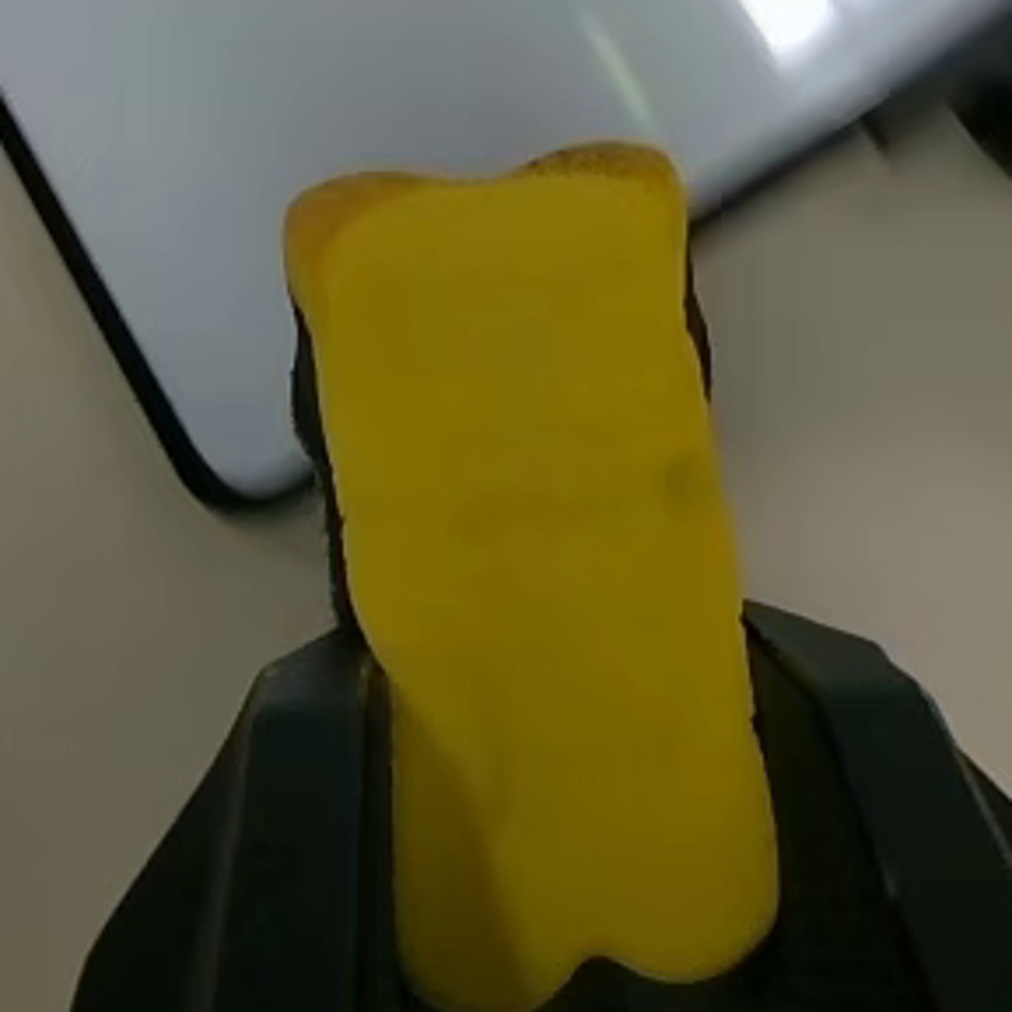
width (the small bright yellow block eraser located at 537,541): 2.4 cm
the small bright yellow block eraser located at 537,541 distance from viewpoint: 8.8 cm
